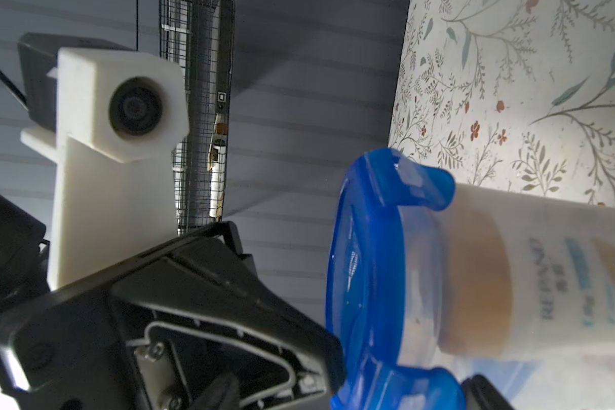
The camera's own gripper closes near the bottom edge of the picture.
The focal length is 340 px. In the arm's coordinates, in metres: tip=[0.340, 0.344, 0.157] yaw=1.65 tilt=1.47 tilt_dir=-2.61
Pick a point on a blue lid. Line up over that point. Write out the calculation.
Blue lid: at (427, 388)
Spot straight below the gripper: (522, 402)
Offset right in the picture ≈ 0.011 m (as if seen from straight overhead; perspective puts the point's pixel left of the landing spot)
Offset up in the picture ≈ 0.000 m
Picture right, in the arm's axes = (cos(yaw), sin(yaw)) = (cos(1.65), sin(1.65)) = (-0.079, 0.997)
Picture up, in the arm's axes = (-sin(yaw), cos(yaw)) = (-0.997, -0.079)
Move = offset right × picture right + offset up × picture up = 0.011 × (-0.079, 0.997) + 0.000 × (-0.997, -0.079) = (-0.001, 0.011) m
New position = tip + move = (0.340, 0.344) + (-0.001, 0.011) = (0.339, 0.355) m
Length of the move = √((-0.001)² + 0.011²) = 0.011 m
Lined up before the move (within 0.02 m)? 0.011 < 0.02, so yes
